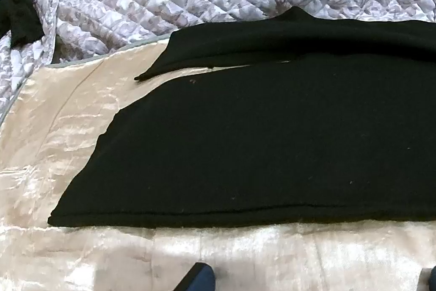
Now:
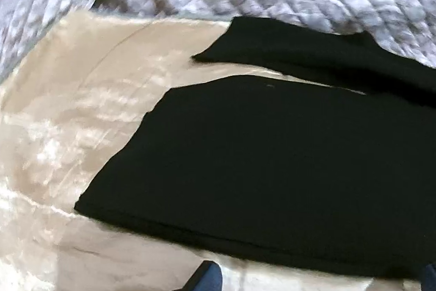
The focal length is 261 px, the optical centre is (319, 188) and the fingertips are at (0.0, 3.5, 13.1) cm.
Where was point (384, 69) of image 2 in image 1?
[314, 33]
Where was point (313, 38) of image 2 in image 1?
[242, 27]
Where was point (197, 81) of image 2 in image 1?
[138, 97]
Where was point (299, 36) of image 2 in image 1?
[229, 29]
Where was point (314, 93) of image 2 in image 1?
[238, 75]
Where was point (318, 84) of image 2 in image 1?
[240, 66]
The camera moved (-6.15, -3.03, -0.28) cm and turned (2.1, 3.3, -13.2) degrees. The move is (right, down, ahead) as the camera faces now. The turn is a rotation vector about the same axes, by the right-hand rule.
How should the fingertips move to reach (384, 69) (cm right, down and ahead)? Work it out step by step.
Match in image 1: (314, 33)
Lens distortion: too large to triangulate
Estimated depth ~ 24.6 cm
Right of the camera ~ 6.8 cm
Down from the camera ~ -12.5 cm
From the fingertips = (right, down, depth) - fingertips = (6.8, -12.5, 24.6) - (0.0, 3.5, 13.1) = (6.8, -16.0, 11.5) cm
Is that point where the fingertips would close? no
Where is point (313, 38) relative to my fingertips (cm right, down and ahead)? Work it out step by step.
Match in image 1: (242, 27)
Lens distortion: too large to triangulate
Estimated depth ~ 27.6 cm
Right of the camera ~ -0.8 cm
Down from the camera ~ -18.0 cm
From the fingertips = (right, down, depth) - fingertips = (-0.8, -18.0, 27.6) - (0.0, 3.5, 13.1) = (-0.8, -21.5, 14.5) cm
Is that point where the fingertips would close? no
